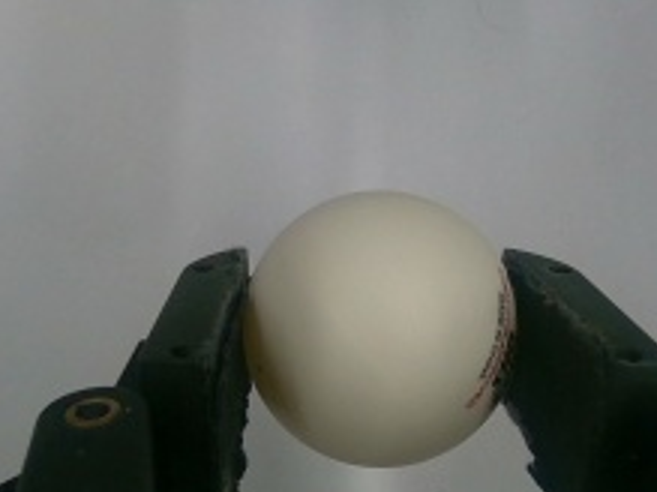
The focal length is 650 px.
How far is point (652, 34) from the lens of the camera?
194 mm

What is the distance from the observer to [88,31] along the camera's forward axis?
0.199 metres

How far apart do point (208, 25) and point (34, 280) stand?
0.092 meters

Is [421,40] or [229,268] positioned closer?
[229,268]

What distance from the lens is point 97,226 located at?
189 millimetres

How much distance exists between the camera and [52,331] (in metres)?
0.184

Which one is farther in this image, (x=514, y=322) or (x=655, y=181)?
(x=655, y=181)

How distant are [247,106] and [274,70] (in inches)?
0.54

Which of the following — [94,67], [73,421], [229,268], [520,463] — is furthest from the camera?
[94,67]

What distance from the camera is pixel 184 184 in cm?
19.0

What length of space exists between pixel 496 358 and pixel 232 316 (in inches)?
1.29

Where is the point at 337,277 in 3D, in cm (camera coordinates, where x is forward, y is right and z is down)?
(7.4, 0.1, 0.4)

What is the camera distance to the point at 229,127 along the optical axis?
193 millimetres

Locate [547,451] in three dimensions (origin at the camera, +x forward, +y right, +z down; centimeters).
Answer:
(8.0, 2.7, 2.5)

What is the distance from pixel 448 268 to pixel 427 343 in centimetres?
1.0

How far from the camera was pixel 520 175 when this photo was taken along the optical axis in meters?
0.188

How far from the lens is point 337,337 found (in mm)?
71

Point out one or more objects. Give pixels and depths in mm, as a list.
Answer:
- white ball (379, 331): 71 mm
